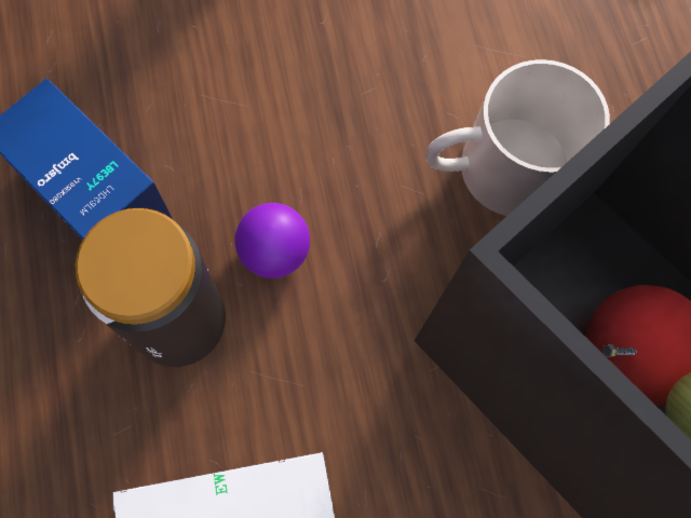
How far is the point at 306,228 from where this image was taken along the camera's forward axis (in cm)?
56.1

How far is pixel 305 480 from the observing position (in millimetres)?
503

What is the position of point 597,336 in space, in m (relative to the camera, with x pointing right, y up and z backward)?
(0.172, -0.053, -0.526)

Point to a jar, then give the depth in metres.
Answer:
(151, 286), 0.428 metres

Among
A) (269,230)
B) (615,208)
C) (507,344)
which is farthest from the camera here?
(615,208)

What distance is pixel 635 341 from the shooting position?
503mm

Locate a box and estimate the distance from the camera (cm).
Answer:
[69, 160], 53.2 cm

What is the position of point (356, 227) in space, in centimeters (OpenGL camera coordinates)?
(0.9, 2.5, -60.5)

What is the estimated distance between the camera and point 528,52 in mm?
659

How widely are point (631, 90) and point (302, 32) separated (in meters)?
0.283

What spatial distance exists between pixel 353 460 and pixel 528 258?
0.206 meters

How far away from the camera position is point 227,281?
587mm

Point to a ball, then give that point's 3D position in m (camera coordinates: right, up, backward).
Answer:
(272, 240), at (-0.052, 0.014, -0.540)

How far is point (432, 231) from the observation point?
1.988 feet

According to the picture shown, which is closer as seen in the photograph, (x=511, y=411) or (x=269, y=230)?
(x=511, y=411)

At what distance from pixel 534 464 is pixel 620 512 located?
8.7 cm

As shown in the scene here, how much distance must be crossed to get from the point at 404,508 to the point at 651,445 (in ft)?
0.748

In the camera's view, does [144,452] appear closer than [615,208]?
Yes

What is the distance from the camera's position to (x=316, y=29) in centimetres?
65.9

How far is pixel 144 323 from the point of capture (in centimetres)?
43.4
